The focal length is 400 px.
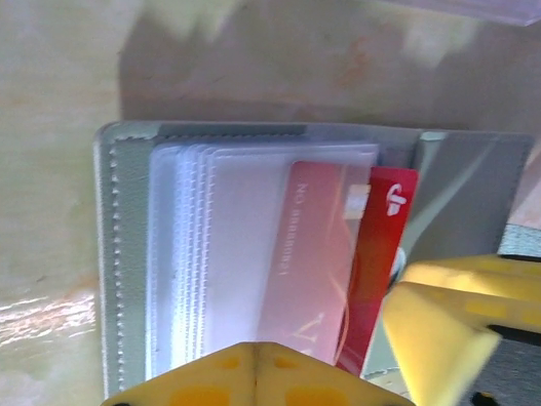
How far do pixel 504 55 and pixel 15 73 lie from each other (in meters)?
0.163

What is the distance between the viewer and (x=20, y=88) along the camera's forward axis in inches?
3.16

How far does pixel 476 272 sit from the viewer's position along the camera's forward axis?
13.9 centimetres

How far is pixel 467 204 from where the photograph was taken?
0.532 ft

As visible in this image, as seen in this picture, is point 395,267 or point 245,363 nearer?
point 245,363

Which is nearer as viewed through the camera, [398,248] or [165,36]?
[165,36]

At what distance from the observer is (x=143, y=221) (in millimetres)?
99

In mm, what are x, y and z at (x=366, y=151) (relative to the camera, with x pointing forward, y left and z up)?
(118, -28, 15)

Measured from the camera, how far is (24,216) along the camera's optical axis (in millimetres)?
88

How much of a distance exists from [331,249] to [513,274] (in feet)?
0.214

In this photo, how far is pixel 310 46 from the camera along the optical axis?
11.3cm

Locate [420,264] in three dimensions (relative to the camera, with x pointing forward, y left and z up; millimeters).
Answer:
(150, -55, -23)

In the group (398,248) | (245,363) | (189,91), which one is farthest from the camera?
(398,248)

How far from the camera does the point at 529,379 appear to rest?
94 mm

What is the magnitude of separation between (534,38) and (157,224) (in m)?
0.162

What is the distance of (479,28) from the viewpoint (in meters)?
0.145

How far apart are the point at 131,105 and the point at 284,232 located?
0.051 metres

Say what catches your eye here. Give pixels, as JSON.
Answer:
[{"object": "clear sleeves", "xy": [221, 245]}]
